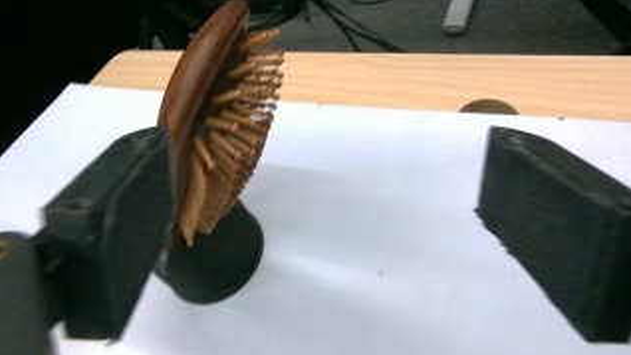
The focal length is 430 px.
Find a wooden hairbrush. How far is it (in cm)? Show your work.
Position in the image: (221, 94)
Endpoints: (161, 104), (264, 138)
Apparent span = sqrt((264 - 161)**2 + (138 - 104)**2) = 108 px
Actual span ~ 4.4 cm
Distance = focal length * actual span / apparent span = 430 * 4.4 / 108 = 17.5 cm
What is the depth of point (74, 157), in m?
0.49
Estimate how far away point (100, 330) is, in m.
0.07
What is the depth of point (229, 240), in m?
0.29
